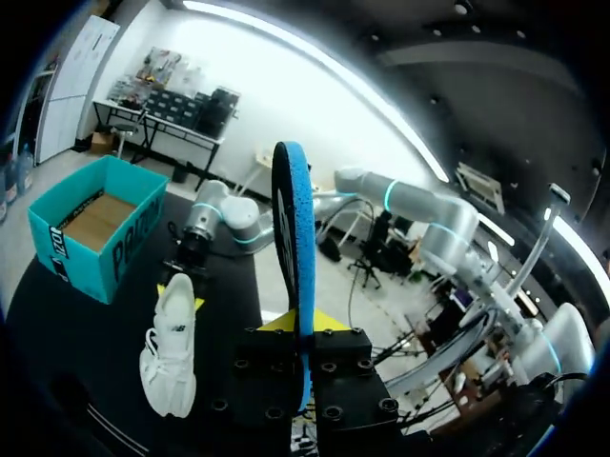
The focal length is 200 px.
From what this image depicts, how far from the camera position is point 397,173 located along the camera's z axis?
3.585 meters

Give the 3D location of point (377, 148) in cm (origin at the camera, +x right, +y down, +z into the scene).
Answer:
(128.6, -152.8, 319.0)

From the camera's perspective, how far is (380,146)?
3.185 metres

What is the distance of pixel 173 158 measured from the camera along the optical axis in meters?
2.469

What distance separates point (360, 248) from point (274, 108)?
3301 millimetres

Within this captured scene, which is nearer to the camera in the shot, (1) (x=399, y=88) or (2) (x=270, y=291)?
(2) (x=270, y=291)

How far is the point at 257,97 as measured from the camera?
2.308 m

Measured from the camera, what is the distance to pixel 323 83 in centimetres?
239.4

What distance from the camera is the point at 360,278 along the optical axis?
3082 millimetres

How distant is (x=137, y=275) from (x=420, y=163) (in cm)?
458.1

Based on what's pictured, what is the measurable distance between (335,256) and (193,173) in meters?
2.557

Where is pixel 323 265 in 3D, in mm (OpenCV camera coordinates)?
(251, 438, 2784)

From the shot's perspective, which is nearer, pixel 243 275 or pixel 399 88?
pixel 243 275

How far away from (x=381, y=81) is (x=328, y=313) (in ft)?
10.833

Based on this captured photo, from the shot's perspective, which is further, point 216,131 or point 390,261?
point 390,261

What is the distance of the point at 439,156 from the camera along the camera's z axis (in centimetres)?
314.6

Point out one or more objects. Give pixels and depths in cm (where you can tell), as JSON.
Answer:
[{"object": "insole", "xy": [291, 229]}, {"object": "shoe", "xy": [172, 353], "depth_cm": 23.2}]

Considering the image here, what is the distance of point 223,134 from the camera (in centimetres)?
245.1
